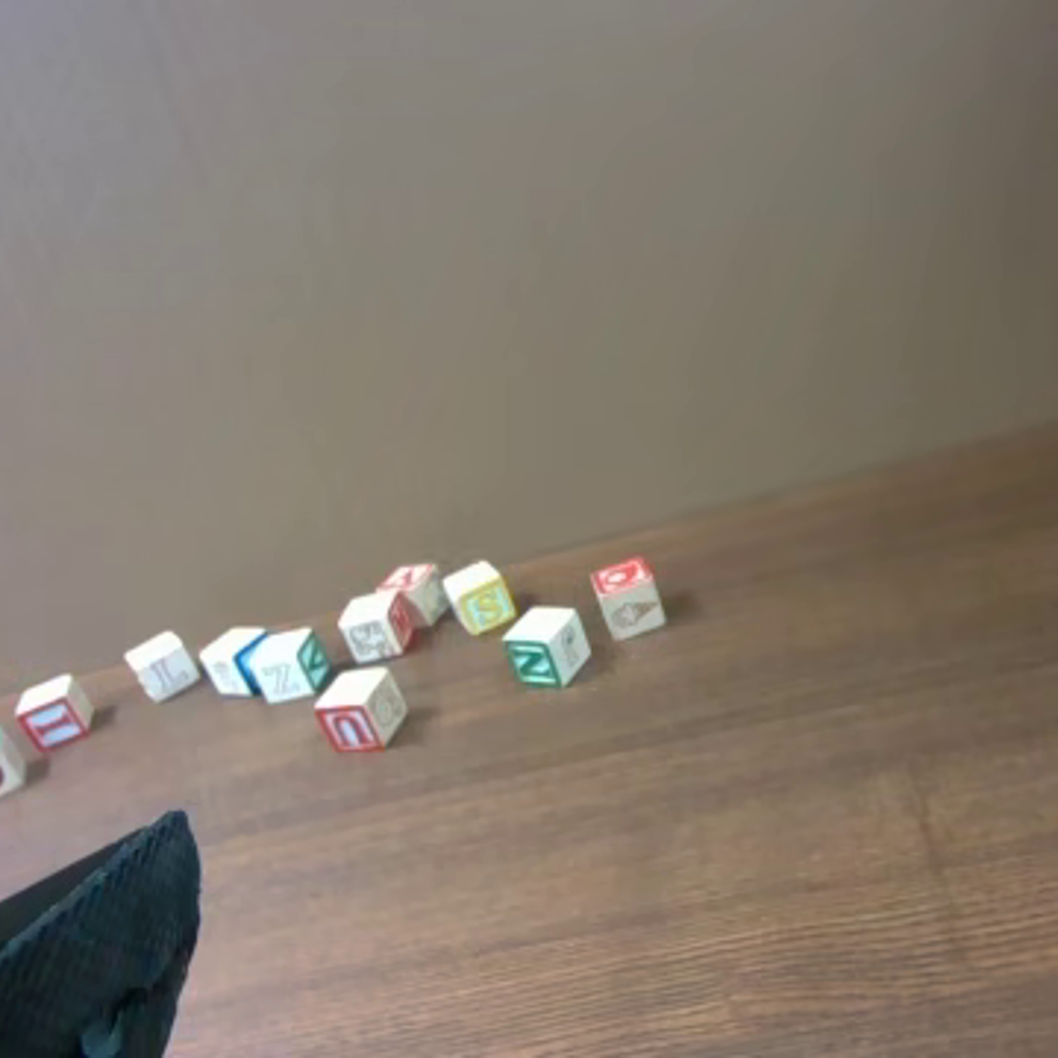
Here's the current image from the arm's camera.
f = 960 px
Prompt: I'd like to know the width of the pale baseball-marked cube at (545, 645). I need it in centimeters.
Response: 4.2 cm

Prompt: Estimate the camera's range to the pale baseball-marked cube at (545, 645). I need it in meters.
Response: 0.476 m

